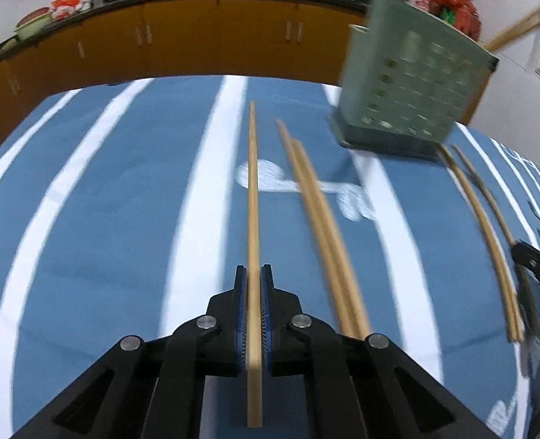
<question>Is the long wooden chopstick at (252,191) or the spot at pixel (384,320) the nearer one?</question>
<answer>The spot at pixel (384,320) is closer to the camera.</answer>
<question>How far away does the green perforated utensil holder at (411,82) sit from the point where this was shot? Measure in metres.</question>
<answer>0.156 m.</answer>
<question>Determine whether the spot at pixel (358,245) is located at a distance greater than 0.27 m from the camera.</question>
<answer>No</answer>
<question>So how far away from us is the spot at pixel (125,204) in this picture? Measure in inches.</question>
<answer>Estimated at 5.9 in.</answer>
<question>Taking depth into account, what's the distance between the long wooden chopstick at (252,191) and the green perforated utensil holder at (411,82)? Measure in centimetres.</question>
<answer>About 15.9 cm.</answer>
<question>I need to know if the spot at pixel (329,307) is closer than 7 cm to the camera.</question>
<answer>No</answer>
